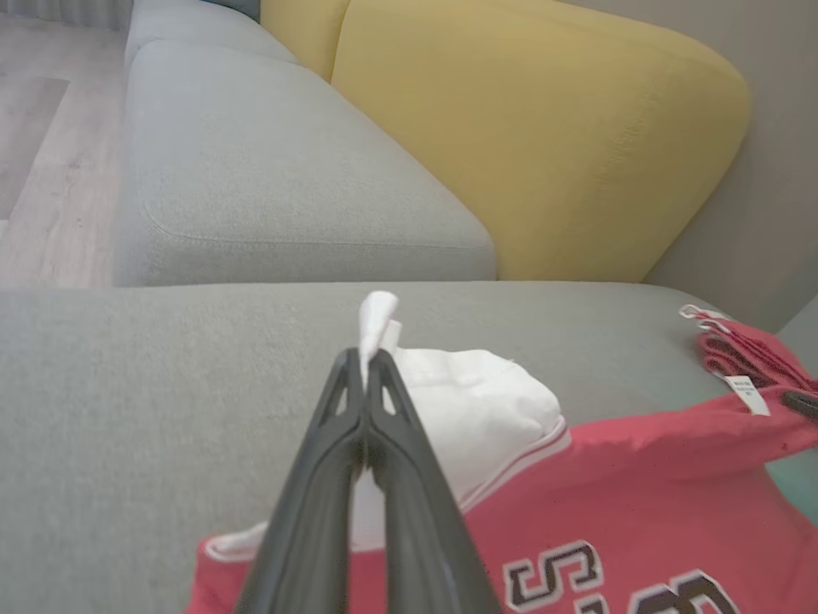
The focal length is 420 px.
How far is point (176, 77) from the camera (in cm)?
87.3
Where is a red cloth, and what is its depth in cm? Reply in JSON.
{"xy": [652, 518], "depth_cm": 26.9}
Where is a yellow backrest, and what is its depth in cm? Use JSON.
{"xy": [568, 112], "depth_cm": 62.2}
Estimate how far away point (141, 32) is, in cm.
134.1
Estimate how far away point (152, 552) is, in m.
0.189
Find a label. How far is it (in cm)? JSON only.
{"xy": [739, 382], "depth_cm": 30.0}
